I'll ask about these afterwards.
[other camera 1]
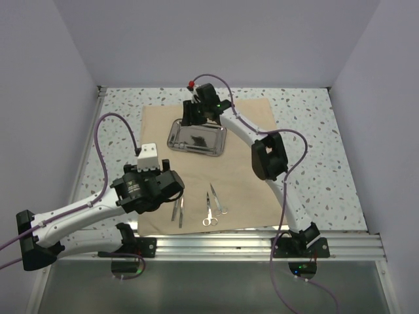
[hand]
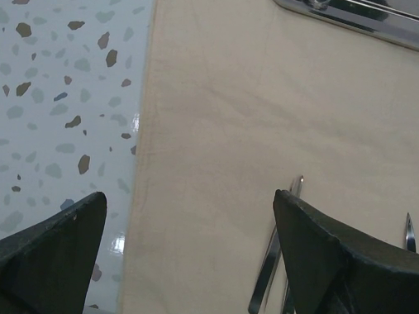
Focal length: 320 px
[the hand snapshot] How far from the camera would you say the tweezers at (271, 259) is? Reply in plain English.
Its depth is about 30.6 cm.
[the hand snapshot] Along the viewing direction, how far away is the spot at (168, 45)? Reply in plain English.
Roughly 34.1 cm from the viewpoint.
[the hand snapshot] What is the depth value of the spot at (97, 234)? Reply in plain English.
13.7 cm from the camera.
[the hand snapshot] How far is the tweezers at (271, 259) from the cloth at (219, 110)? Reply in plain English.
It's about 15.3 cm.
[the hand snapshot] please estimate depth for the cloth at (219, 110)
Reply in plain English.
It's 32.8 cm away.
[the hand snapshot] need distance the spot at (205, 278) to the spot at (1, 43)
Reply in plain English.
About 34.3 cm.
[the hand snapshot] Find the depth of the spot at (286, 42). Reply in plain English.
33.1 cm.
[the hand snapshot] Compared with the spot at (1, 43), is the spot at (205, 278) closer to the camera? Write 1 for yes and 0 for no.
1
